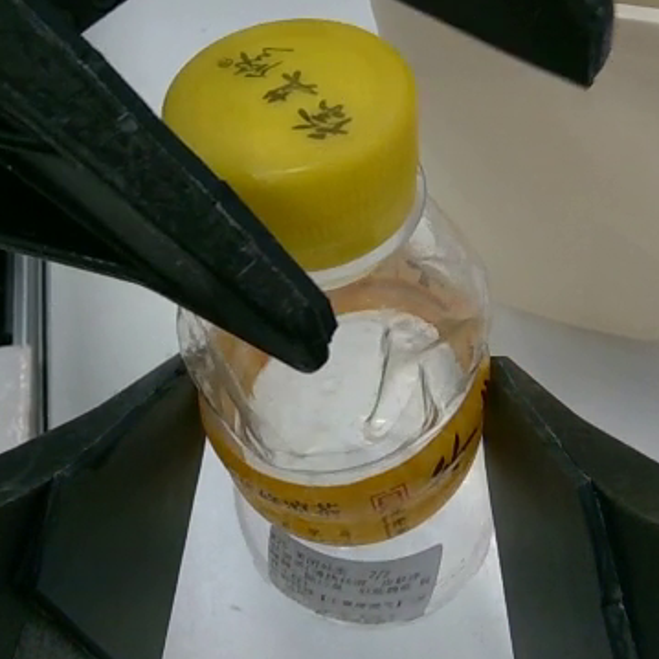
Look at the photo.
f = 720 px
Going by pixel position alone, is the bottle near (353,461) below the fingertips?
yes
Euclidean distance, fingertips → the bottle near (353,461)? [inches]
1.5 in
